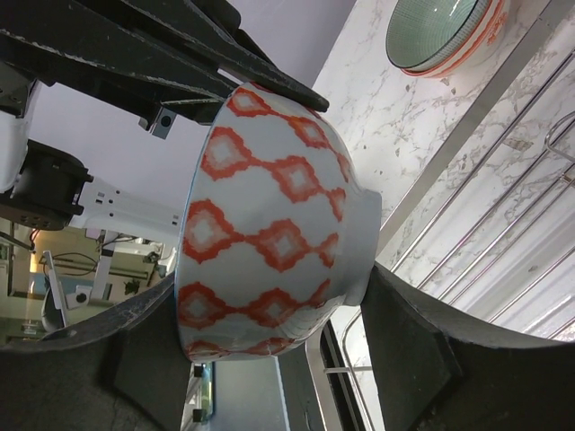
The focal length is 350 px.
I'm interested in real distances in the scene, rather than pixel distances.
How much is the distance from the spot at (300, 132) to the spot at (435, 264)? Tell me briefly. Close to 273 millimeters.
Along the viewing direction, how far away is the spot at (546, 292)? Answer in a sentence. That's 245 millimeters.
Judging by depth only, is the spot at (454, 164) nearer to the viewer than the spot at (300, 132)? (Y/N) N
